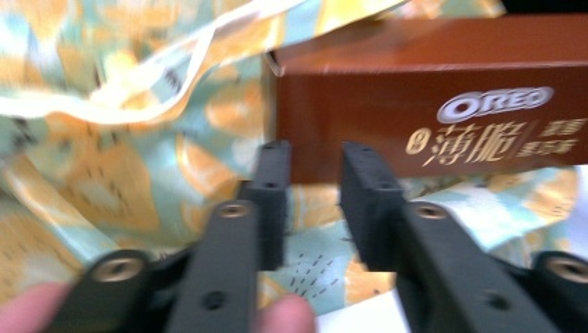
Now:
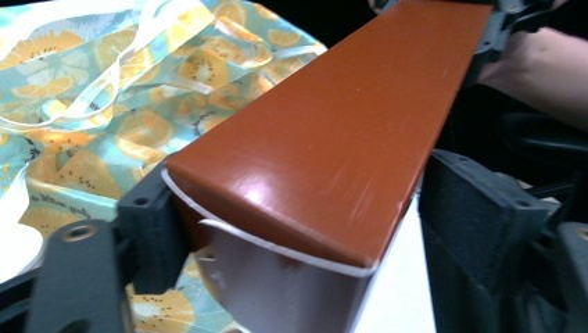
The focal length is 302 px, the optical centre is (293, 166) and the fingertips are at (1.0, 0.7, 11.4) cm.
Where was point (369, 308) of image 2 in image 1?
out of view
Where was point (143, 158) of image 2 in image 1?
[206, 191]
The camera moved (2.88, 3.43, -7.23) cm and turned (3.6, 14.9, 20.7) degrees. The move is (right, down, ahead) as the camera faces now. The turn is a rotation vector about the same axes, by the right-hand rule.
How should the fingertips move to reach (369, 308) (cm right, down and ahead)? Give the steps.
Match in image 1: out of view, so can't triangulate
Estimated depth: about 18.2 cm
Right of the camera = (x - centre x) * depth / focal length = (369 - 293) * 18.2 / 302 = 4.6 cm
Down from the camera = (y - centre y) * depth / focal length = (308 - 166) * 18.2 / 302 = 8.6 cm
From the fingertips = (right, down, depth) - fingertips = (4.6, 8.6, 18.2) - (1.0, 0.7, 11.4) = (3.6, 7.9, 6.8) cm
If I closed now, would that point be between the fingertips? no
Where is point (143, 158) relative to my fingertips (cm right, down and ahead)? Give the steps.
Match in image 1: (206, 191)
Lens distortion: small
Without the rotation = (206, 191) rotated by (-3.6, -14.9, -20.7) degrees = (133, 262)
Parallax in y = 262 - 158 = 104 px
Pixels from centre = 262 - 166 = 96 px
Depth = (focal length * move down - pixels from centre * move ahead) / parallax = (302 * 3.43 - 96 * (-7.23)) / 104 = (1035.86 - (-694.08)) / 104 = 1729.94 / 104 = 16.6 cm
Right of the camera = (x - centre x) * depth / focal length = (143 - 293) * 16.6 / 302 = -8.2 cm
Down from the camera = (y - centre y) * depth / focal length = (158 - 166) * 16.6 / 302 = -0.4 cm
From the fingertips = (right, down, depth) - fingertips = (-8.2, -0.4, 16.6) - (1.0, 0.7, 11.4) = (-9.2, -1.1, 5.2) cm
If I closed now, would that point be between the fingertips? no
